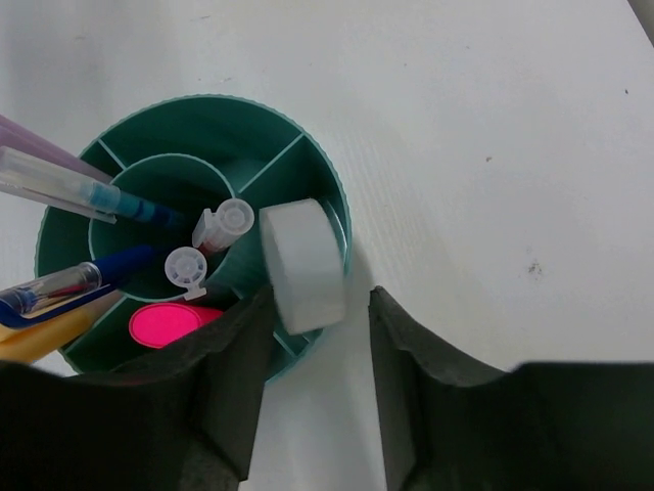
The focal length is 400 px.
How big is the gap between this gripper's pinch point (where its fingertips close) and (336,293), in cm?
0.8

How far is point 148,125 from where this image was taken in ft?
0.671

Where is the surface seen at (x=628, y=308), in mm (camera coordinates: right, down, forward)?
(186, 42, 251)

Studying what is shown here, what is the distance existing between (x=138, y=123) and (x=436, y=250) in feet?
0.629

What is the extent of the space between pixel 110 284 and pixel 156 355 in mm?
78

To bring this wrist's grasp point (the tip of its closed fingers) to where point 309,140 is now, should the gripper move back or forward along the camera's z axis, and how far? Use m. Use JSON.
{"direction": "forward", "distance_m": 0.040}

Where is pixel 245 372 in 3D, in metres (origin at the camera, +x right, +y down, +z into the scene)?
(-0.024, 0.035, 0.108)

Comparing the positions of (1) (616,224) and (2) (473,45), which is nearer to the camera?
(1) (616,224)

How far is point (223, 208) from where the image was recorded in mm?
120

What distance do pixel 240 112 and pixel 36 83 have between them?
23.6 cm

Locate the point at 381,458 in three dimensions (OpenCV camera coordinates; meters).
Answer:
(0.028, 0.131, 0.241)

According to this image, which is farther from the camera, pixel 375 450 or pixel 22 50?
pixel 22 50

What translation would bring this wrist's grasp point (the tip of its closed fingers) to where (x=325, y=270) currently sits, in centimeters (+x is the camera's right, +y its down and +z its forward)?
(0.2, -0.9, 0.0)

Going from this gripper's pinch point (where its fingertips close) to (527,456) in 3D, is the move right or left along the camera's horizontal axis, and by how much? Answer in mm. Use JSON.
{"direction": "right", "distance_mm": 23}

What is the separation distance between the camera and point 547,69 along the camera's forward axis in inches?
11.57

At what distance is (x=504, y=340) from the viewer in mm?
252

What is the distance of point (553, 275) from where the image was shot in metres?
0.259

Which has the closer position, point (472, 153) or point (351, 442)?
point (351, 442)

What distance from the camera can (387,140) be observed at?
289 millimetres

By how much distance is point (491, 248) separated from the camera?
26.6cm

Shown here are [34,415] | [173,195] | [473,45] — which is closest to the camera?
[34,415]

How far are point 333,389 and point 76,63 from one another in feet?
1.065

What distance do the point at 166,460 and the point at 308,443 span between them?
20.2 centimetres

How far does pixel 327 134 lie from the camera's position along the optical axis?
0.961 feet

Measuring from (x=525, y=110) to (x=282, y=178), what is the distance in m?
0.196

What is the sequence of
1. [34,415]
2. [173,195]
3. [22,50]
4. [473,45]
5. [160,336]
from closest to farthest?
[34,415] < [160,336] < [173,195] < [473,45] < [22,50]

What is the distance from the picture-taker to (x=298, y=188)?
0.217m
